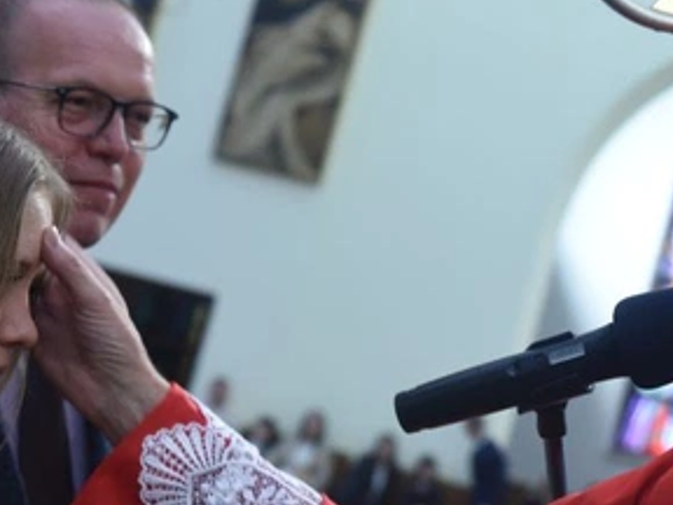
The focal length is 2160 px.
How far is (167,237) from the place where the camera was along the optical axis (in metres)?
13.9

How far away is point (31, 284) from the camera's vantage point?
6.79ft

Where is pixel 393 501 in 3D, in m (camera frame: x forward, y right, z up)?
(13.39, 0.36, -1.55)

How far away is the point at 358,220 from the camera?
13.9m

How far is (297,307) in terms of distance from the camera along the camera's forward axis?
1393 cm

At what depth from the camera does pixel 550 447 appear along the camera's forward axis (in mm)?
2088

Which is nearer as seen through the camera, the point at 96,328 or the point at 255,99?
the point at 96,328

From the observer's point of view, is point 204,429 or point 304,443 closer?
point 204,429

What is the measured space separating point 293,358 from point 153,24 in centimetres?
231

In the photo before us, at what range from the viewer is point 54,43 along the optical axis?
2.76 m

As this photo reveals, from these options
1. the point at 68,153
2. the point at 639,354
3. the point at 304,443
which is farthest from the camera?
the point at 304,443

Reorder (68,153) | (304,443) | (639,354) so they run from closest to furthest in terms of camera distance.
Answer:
(639,354) → (68,153) → (304,443)

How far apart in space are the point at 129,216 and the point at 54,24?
11.1 metres

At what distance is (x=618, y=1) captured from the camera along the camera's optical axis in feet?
5.32

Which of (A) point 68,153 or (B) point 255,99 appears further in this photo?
(B) point 255,99

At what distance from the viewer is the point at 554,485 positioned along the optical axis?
217 centimetres

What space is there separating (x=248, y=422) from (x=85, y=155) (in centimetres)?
1120

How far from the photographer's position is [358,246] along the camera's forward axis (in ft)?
45.6

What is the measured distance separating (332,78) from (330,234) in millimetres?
1008

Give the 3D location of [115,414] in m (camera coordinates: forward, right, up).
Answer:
(2.16, -0.22, -0.16)

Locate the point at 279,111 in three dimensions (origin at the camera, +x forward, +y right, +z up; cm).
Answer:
(1390, -37, 91)

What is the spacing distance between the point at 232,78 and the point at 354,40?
816 mm

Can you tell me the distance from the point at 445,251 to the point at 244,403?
162cm
